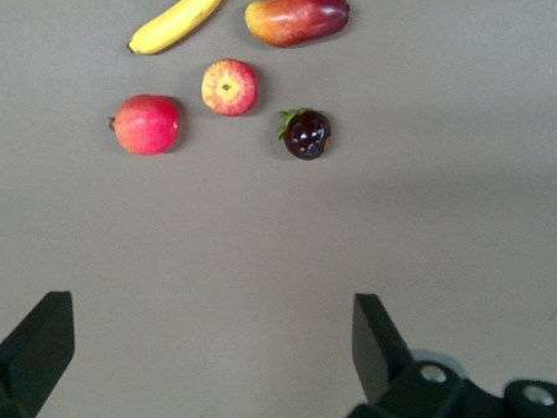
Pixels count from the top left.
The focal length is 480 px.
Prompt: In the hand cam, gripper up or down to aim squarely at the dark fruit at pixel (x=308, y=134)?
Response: Up.

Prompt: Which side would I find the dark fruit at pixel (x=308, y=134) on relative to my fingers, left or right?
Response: Right.

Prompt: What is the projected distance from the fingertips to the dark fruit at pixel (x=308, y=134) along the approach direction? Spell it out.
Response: Forty-one centimetres.

